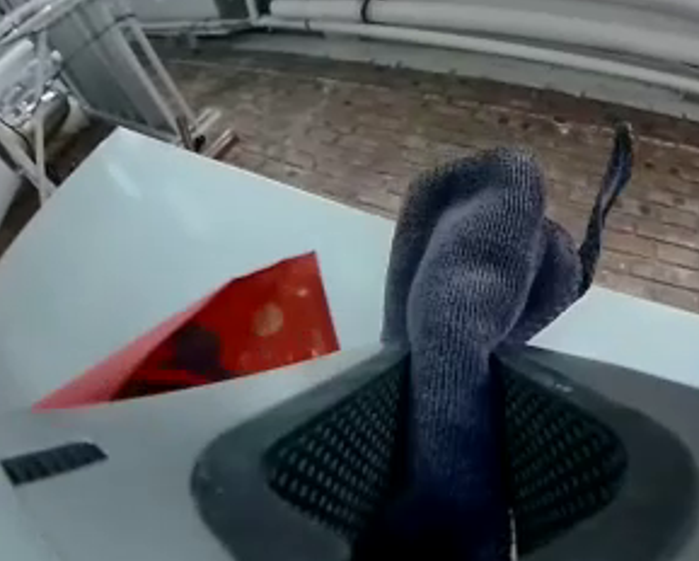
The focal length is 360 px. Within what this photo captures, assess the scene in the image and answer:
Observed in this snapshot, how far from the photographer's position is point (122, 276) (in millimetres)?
218

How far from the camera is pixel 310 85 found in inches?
51.75

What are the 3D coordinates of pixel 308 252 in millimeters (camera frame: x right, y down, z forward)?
(-20, -13, 187)

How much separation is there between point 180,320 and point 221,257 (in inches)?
1.98

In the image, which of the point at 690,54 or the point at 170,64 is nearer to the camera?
the point at 690,54

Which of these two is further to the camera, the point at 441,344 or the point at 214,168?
the point at 214,168

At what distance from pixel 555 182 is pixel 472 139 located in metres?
0.284

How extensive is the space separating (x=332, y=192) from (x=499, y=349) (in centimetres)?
96.8

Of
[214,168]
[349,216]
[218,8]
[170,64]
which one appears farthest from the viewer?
[170,64]

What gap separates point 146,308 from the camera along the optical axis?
0.202 m

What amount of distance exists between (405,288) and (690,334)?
5.10 inches

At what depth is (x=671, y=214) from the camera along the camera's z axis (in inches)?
26.91

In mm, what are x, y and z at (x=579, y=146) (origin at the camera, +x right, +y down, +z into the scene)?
(647, -357, 851)

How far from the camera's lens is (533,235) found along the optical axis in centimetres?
9.9

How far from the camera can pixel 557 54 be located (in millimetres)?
797

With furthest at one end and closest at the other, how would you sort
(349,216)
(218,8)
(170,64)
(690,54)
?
(170,64)
(218,8)
(690,54)
(349,216)

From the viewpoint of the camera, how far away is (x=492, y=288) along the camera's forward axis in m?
0.099

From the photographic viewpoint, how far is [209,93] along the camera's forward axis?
149.2 centimetres

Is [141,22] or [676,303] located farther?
[141,22]

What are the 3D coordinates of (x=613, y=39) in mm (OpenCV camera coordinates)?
(704, -629, 670)

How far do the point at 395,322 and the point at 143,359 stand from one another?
101 millimetres

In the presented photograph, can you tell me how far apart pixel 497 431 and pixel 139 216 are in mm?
239

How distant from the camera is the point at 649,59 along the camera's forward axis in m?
0.672
